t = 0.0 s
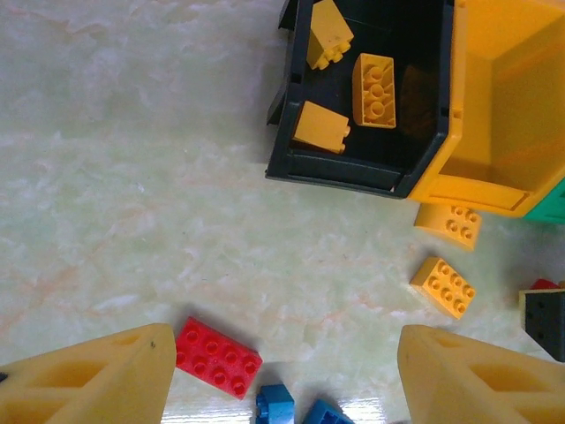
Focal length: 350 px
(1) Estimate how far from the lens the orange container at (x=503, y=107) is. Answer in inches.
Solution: 13.4
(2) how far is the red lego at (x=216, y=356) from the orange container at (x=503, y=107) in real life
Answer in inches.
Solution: 13.8
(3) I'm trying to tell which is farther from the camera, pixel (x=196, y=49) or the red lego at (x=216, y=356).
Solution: pixel (x=196, y=49)
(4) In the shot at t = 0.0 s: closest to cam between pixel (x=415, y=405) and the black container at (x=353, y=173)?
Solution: pixel (x=415, y=405)
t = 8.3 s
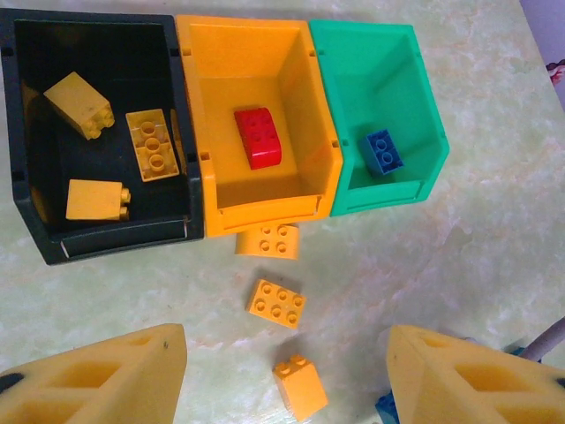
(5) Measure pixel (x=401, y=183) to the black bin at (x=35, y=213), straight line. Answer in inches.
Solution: 12.4
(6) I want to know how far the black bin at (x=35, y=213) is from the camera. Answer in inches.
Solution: 9.1
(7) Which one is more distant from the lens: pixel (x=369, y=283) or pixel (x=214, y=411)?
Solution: pixel (x=369, y=283)
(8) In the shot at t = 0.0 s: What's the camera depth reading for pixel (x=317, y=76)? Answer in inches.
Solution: 12.2
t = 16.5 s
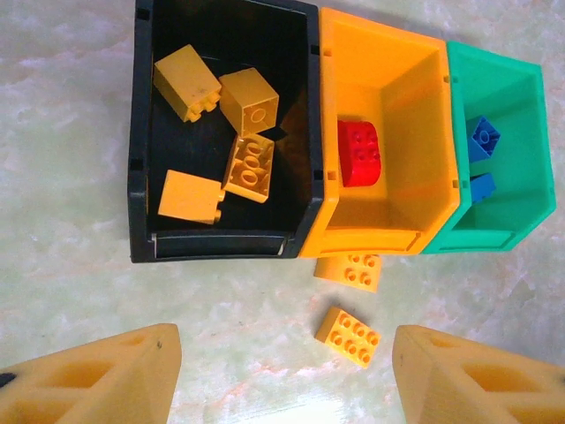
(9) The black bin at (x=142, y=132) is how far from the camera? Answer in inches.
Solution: 7.6
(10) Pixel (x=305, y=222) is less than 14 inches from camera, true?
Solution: Yes.
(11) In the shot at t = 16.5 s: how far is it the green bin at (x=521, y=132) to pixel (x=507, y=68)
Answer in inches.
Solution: 2.6
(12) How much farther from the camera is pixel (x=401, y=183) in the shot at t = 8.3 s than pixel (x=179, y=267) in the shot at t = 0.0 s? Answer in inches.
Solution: 3.4
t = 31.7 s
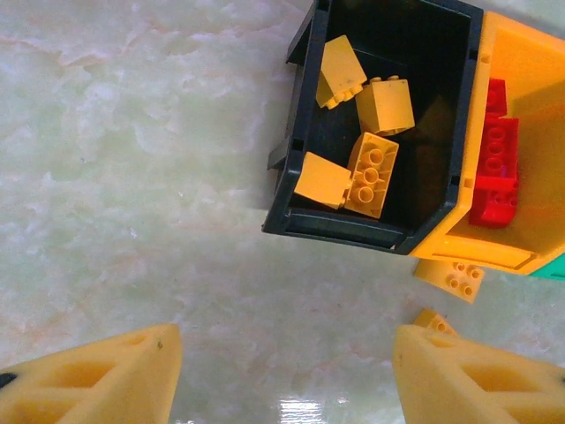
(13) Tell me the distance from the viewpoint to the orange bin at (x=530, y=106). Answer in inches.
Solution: 12.6
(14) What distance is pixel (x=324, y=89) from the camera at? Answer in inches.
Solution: 10.6
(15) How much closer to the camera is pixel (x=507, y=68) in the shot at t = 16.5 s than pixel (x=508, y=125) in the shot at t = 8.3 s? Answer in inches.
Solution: 6.8
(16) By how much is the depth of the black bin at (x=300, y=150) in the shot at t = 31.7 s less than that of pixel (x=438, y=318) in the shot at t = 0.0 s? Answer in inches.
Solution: 4.3
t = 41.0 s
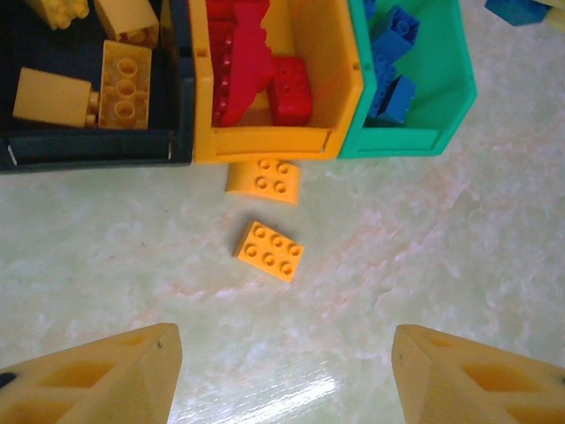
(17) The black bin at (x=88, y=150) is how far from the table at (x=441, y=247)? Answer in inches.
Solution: 13.3
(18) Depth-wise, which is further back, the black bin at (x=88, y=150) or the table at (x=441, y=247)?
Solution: table
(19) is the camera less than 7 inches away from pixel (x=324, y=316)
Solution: No.
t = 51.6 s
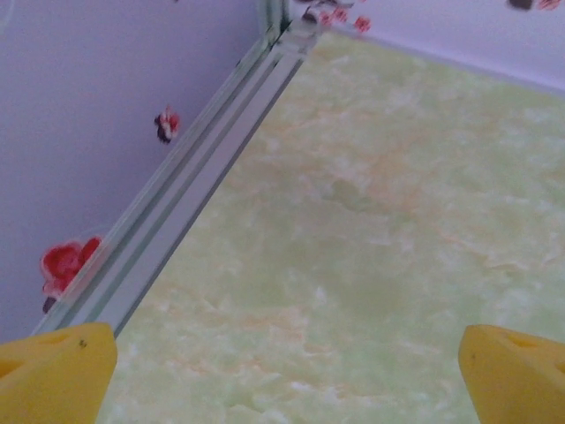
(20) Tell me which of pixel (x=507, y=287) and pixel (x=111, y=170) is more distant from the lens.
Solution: pixel (x=111, y=170)
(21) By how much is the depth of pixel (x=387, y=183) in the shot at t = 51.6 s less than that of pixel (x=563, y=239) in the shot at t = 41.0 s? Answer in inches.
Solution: 4.6
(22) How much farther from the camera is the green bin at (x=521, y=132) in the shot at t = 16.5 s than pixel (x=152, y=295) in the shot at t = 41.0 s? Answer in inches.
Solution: 3.4
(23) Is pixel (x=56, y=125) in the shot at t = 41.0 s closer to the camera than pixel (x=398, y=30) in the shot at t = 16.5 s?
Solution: Yes.
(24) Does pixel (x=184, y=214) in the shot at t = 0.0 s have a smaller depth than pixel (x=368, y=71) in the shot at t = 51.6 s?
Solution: Yes.
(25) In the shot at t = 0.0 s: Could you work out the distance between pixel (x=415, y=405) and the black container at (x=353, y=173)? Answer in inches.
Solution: 8.0
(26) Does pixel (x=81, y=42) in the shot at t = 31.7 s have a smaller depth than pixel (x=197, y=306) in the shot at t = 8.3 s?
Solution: Yes.
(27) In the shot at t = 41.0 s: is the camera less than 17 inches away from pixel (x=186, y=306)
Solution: Yes.
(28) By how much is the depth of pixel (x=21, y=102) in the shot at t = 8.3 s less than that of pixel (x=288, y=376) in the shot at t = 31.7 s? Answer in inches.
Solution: 2.0
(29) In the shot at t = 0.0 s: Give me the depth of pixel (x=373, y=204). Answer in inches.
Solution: 12.4
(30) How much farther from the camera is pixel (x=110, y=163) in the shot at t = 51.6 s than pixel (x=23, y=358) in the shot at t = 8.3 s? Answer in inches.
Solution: 2.5
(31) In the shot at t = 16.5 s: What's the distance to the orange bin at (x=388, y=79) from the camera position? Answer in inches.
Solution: 13.2
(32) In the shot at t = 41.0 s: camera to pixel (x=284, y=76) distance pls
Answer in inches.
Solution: 11.6
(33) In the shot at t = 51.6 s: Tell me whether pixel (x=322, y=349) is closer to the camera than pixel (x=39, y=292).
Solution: Yes.
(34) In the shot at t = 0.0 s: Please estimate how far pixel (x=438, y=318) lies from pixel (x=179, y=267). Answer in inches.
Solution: 9.3
